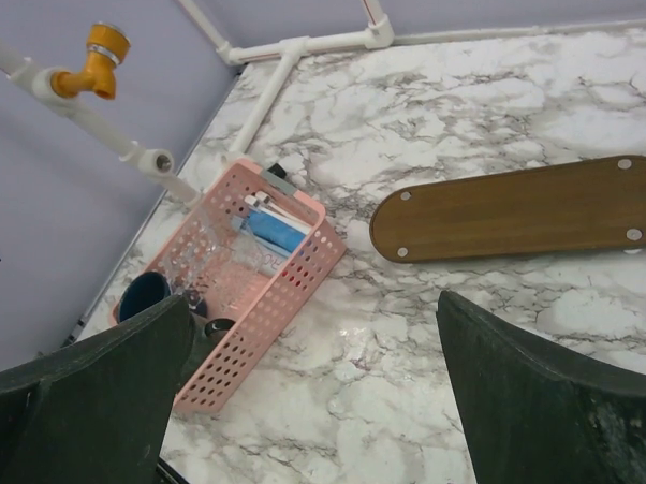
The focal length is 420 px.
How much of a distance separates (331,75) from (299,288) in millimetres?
422

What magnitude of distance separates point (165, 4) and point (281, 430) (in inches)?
31.25

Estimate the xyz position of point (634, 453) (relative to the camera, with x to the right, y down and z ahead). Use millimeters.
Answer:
(42, 28, 55)

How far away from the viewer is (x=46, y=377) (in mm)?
78

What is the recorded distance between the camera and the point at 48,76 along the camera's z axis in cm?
45.9

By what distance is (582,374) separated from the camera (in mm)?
72

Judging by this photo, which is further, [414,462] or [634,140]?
[634,140]

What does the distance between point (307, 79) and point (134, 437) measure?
75.3cm

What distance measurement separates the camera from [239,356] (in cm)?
49.7

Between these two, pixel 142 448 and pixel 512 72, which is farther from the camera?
pixel 512 72

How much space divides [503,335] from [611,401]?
0.041 m

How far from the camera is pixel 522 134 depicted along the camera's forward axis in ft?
1.656

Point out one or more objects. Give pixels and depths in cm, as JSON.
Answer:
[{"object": "tray", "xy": [526, 208], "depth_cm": 43.0}]

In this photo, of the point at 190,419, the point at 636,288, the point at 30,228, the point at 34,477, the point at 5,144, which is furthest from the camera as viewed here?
the point at 30,228

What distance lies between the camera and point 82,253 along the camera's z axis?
783mm

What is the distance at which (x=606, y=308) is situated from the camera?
1.236ft

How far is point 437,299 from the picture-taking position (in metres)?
0.458

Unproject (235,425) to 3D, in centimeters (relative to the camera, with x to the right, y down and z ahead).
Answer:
(-10.5, 22.1, 50.3)
